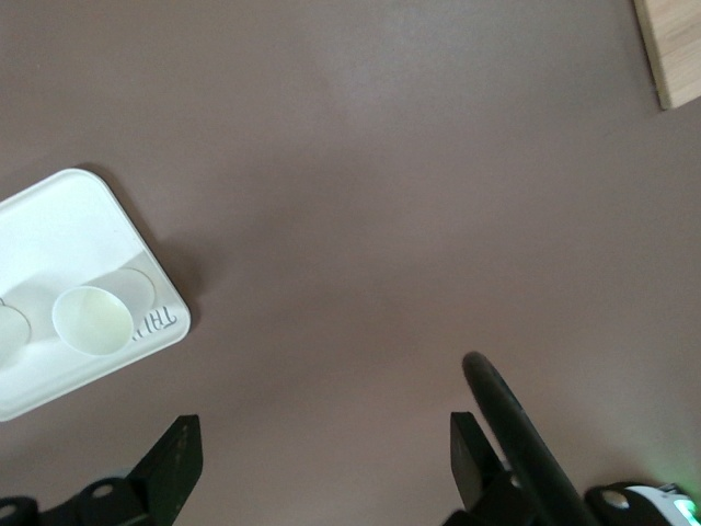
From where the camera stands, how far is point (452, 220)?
1.564 feet

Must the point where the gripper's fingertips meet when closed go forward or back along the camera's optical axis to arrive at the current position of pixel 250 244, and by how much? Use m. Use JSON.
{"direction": "forward", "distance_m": 0.312}

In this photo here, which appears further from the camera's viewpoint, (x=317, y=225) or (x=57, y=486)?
(x=57, y=486)

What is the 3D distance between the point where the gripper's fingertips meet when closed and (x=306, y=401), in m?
0.402

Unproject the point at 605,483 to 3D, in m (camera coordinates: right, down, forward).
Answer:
(0.368, 0.320, 0.613)

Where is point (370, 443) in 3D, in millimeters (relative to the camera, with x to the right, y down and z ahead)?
(24, 241, 571)

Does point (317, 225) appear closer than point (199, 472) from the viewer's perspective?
No

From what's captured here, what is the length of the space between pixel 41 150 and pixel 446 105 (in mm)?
422

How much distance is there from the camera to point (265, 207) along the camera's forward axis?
46.3cm

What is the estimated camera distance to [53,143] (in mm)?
432

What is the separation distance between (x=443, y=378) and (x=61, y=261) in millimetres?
473

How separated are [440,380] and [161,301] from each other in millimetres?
356

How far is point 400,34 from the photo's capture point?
414 millimetres

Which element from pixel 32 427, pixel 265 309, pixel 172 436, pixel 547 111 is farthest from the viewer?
pixel 32 427

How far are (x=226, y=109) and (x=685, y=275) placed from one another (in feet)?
1.855

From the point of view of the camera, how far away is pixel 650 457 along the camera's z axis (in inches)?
23.66

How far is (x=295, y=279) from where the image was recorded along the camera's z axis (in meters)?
0.491

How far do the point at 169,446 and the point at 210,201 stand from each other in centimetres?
36.9

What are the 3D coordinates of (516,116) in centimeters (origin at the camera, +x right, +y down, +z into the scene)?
(17.2, -15.6, 44.3)

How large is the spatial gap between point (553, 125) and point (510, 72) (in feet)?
0.240

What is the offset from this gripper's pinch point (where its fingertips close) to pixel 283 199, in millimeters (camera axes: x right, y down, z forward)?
(-65, -130, 298)

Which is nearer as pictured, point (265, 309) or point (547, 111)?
point (547, 111)

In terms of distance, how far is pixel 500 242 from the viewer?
48.7cm

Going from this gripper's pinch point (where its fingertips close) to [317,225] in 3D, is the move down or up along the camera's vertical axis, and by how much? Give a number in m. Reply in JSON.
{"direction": "up", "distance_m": 0.104}

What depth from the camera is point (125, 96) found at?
421 millimetres

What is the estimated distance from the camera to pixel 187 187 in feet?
1.486

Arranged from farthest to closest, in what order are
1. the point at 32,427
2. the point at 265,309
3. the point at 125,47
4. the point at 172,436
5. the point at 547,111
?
the point at 32,427 > the point at 265,309 > the point at 547,111 > the point at 125,47 > the point at 172,436
